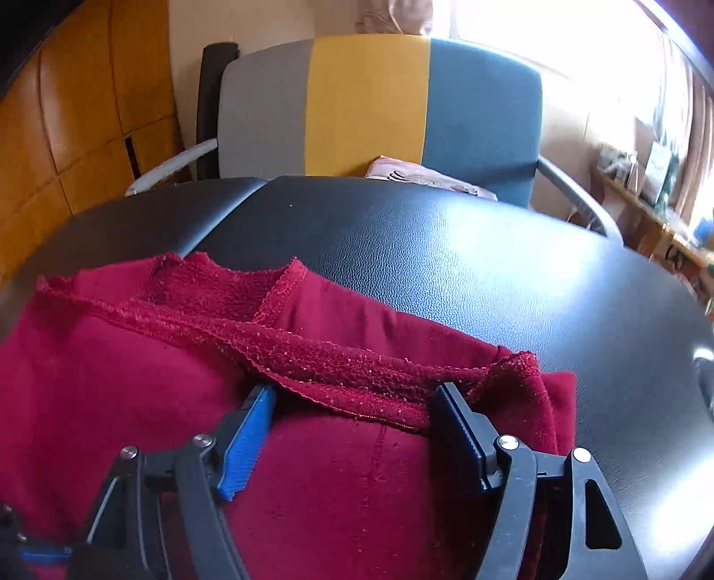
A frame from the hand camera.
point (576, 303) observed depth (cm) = 18.5
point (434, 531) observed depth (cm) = 6.8
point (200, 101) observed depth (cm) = 74.7
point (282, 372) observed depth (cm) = 11.9
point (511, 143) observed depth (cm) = 59.6
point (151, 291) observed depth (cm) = 17.0
